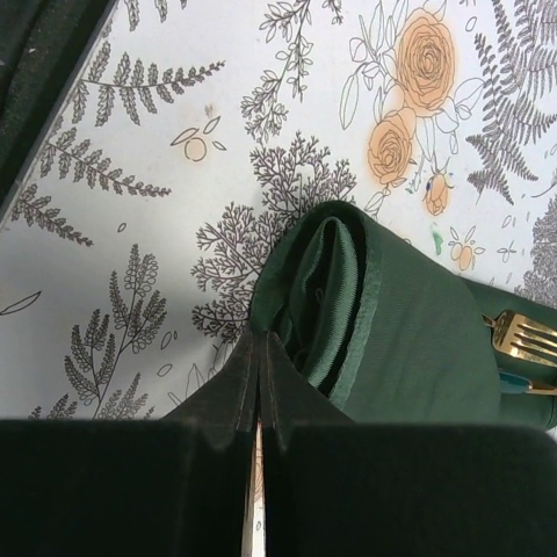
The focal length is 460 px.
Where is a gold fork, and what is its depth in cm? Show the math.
Location: (516, 333)
Opposite edges: (514, 356), (530, 319)
Span in the image = sqrt((530 - 514)^2 + (356 - 319)^2) = 40 px
Physical span: about 2.4 cm
Distance = focal length * physical span / span in the image = 460 * 2.4 / 40 = 27.6 cm
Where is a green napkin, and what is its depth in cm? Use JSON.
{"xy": [381, 327], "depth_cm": 15.5}
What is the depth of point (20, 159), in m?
0.12
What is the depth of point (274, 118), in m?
0.15
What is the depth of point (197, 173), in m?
0.14
